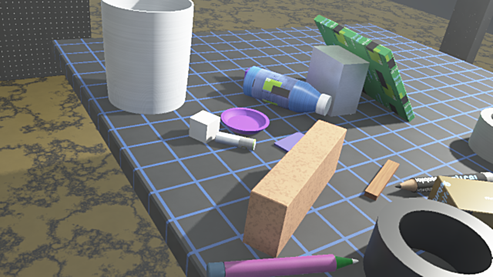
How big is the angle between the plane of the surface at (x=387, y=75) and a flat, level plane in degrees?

50

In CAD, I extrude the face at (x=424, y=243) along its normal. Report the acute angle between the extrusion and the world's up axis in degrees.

90

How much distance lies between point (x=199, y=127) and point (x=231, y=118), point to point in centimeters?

8

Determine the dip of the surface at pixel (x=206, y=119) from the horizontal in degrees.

1

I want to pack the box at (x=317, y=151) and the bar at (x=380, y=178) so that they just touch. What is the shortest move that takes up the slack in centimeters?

4

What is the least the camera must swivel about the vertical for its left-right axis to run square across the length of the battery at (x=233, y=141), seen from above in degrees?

82

